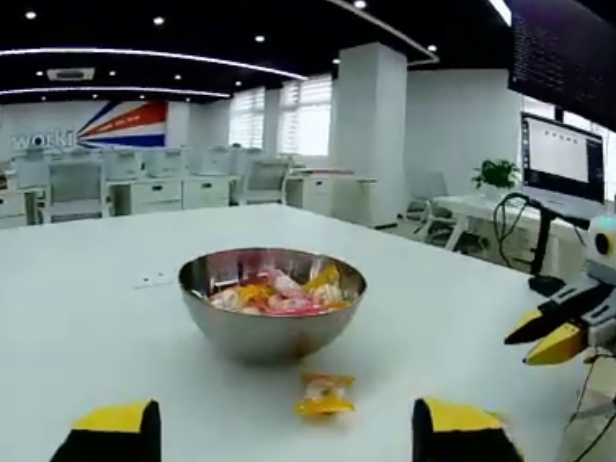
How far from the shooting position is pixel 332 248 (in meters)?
0.807

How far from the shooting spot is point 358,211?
4.226m

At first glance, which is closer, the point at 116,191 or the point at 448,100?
the point at 116,191

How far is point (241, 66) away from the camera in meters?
5.349

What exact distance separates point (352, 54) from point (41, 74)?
559.6 centimetres

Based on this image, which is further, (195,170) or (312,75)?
(312,75)

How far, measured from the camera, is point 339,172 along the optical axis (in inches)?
156.79

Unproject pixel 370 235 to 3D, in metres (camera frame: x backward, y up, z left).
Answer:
(-0.964, -0.013, -0.175)

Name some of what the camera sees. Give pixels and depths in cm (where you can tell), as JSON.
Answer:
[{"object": "wrapped marshmallow", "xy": [325, 399], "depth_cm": 27.1}, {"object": "bowl", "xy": [270, 304]}]

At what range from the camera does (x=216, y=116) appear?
6.285m

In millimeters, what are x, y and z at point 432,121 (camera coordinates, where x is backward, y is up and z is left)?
(-4901, 1686, -1928)

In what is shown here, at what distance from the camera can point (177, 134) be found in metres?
6.018

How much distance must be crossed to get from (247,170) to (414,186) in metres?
1.608

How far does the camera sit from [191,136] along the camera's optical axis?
6.175 metres

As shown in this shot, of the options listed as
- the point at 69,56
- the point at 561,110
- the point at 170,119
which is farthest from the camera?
the point at 170,119

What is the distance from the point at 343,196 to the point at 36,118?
20.997 ft

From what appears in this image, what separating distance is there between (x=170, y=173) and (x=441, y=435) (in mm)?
2612

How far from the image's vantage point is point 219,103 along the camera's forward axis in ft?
20.478
